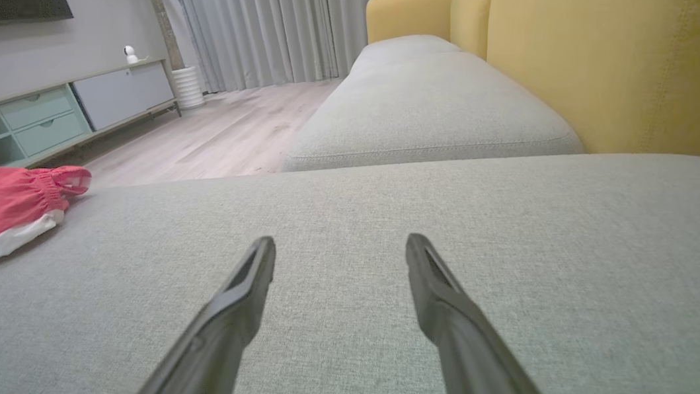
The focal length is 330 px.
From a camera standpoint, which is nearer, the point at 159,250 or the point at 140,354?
the point at 140,354

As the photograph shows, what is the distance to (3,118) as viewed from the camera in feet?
5.131

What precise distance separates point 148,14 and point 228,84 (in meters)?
1.039

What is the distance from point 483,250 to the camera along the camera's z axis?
0.798 ft

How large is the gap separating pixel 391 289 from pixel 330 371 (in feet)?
0.224

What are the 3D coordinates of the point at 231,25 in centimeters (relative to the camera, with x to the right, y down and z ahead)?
(-127.6, -184.4, 355.3)

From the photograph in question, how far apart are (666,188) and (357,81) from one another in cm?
86.8

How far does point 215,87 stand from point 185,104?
0.888 metres

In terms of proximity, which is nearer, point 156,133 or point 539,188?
point 539,188

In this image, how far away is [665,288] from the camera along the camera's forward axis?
198 millimetres

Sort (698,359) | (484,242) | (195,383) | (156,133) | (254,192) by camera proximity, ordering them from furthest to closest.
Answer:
(156,133) → (254,192) → (484,242) → (698,359) → (195,383)

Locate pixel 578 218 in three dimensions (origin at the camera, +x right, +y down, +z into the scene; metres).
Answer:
(0.185, 0.018, 0.268)

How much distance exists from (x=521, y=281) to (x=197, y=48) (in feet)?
14.151

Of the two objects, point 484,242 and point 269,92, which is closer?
point 484,242

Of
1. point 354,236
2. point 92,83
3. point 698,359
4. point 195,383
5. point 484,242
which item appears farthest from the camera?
point 92,83

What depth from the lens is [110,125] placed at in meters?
2.190

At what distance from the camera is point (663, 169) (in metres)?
0.342

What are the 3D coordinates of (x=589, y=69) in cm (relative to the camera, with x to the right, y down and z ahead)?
(42.8, -22.7, 60.4)

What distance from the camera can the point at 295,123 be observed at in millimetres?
2163

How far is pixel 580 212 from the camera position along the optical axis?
27.7 cm

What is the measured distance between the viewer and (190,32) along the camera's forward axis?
3.595 m

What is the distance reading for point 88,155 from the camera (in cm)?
220.2

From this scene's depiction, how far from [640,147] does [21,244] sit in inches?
32.87
